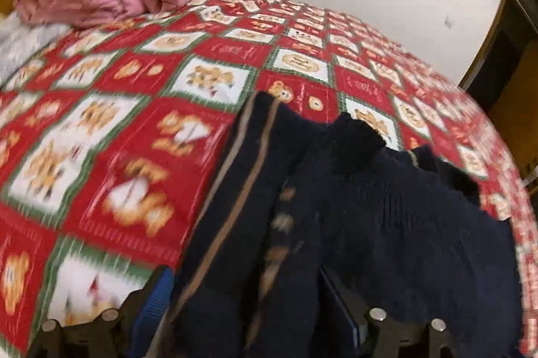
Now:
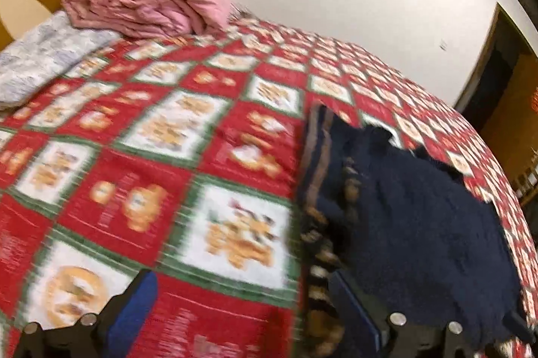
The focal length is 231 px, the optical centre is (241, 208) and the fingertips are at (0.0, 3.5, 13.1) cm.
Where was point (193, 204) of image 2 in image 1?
[49, 284]
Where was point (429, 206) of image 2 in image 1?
[427, 269]
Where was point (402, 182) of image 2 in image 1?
[390, 225]
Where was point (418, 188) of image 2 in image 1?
[416, 236]
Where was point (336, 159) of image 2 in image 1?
[266, 198]
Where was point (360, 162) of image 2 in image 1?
[310, 192]
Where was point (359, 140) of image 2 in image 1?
[315, 151]
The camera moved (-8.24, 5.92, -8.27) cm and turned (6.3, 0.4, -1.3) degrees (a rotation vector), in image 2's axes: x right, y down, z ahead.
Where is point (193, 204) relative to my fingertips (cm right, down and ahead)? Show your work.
Same point in image 1: (49, 284)
Lens distortion: too large to triangulate
Estimated depth ~ 17.7 cm
Right of the camera = (x - centre x) * depth / focal length = (193 - 241) * 17.7 / 231 = -3.7 cm
Down from the camera = (y - centre y) * depth / focal length = (204 - 208) * 17.7 / 231 = -0.3 cm
Offset = (right, down, depth) - fingertips = (-3.7, -0.3, 17.7) - (0.0, 3.5, 13.1) = (-3.7, -3.8, 4.6) cm
If I closed now, would that point be between the fingertips? no
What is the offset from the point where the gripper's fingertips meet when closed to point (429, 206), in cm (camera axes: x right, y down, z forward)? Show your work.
Same point in image 1: (427, 269)
Lens distortion: too large to triangulate
Estimated depth ~ 20.0 cm
Right of the camera ~ 21.7 cm
Down from the camera ~ -0.2 cm
Offset = (right, down, depth) - fingertips = (21.7, -0.2, 20.0) - (0.0, 3.5, 13.1) = (21.7, -3.7, 6.9) cm
If I closed now, would that point be between the fingertips? no
